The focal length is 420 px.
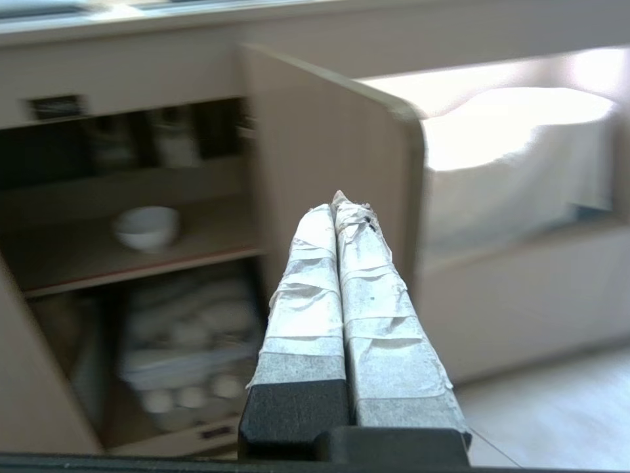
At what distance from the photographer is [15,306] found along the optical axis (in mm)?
630

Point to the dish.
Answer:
[146, 227]

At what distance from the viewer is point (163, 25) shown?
1.639 feet

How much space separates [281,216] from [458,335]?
23.92 inches

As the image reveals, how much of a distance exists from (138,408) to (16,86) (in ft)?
2.562

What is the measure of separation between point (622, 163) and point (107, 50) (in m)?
1.045

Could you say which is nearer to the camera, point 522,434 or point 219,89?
point 219,89

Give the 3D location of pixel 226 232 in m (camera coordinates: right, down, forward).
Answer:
(-0.187, -0.008, 0.889)

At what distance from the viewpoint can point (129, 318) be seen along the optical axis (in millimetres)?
950

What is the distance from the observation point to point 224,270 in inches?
43.52

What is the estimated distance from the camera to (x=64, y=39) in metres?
0.476

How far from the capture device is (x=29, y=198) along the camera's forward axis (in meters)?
0.931

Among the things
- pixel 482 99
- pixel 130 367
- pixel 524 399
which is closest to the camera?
pixel 130 367

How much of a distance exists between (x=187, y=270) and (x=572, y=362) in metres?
1.089

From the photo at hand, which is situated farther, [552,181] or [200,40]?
[552,181]

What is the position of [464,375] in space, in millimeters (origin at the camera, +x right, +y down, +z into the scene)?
(378, 351, 1074)

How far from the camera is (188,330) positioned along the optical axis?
3.068 feet

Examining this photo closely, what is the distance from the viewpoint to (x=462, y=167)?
0.829 meters
